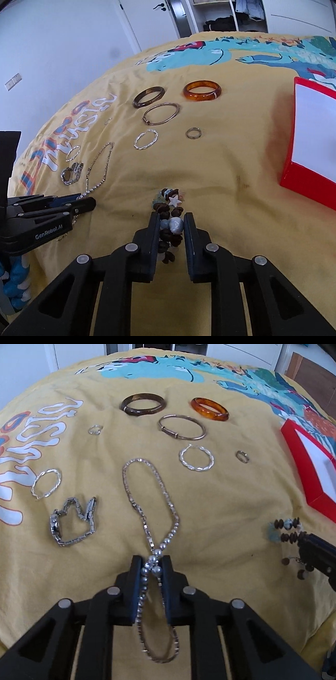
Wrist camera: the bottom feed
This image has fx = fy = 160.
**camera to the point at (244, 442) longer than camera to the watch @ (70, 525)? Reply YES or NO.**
YES

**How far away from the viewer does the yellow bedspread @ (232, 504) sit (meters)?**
0.151 meters

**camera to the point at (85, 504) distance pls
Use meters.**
0.128 meters

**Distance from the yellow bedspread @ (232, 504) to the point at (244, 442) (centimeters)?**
12.8 centimeters

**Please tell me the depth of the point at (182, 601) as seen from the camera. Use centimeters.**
7.3 centimeters

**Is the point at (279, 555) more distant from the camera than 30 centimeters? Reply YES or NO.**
NO

